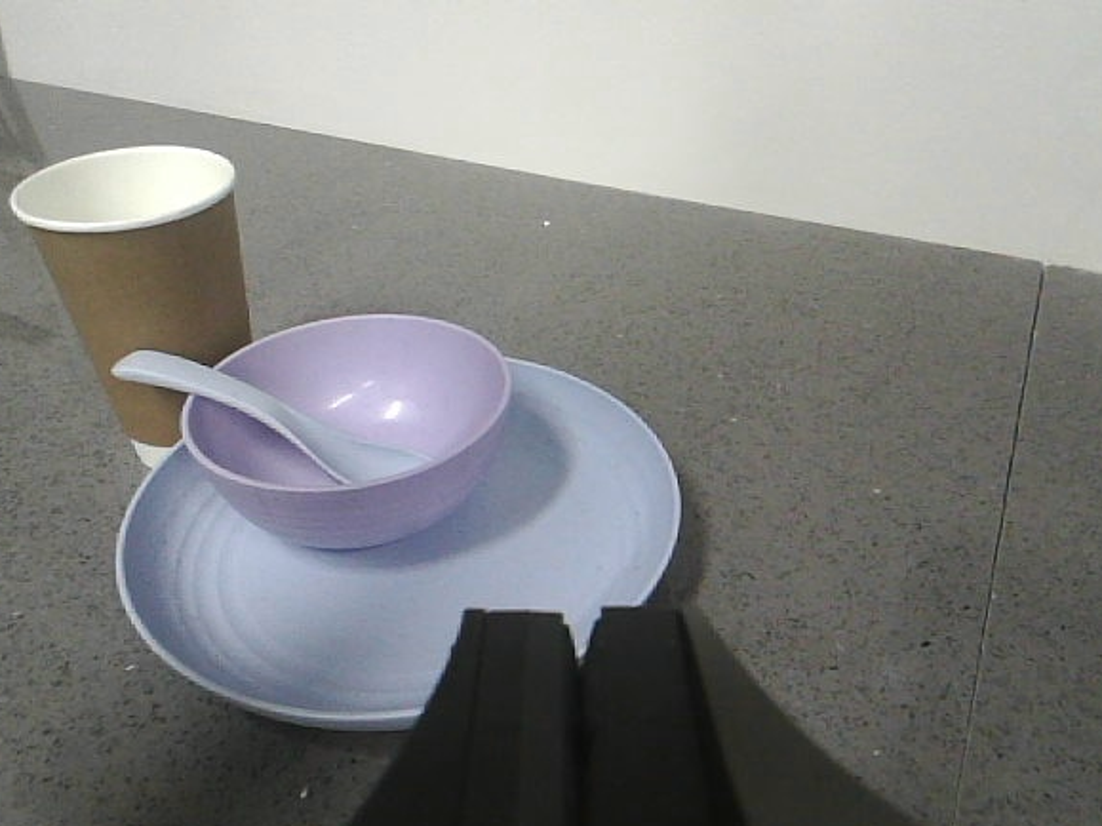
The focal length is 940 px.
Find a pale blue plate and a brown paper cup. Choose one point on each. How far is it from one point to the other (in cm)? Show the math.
Pale blue plate: at (564, 543), depth ≈ 39.4 cm
Brown paper cup: at (149, 286), depth ≈ 38.4 cm
Gap in the image plane ≈ 19.8 cm
Depth gap = 39.4 − 38.4 = 1.0 cm
Total distance = √(gap in the image plane² + depth gap²) = √(19.8² + 1.0²) = 19.8 cm
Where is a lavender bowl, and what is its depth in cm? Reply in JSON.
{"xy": [351, 423], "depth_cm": 44.2}
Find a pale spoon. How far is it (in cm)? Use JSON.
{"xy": [259, 408], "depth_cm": 38.8}
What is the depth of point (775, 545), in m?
0.403
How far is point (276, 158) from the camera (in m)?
0.788
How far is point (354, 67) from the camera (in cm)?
79.8
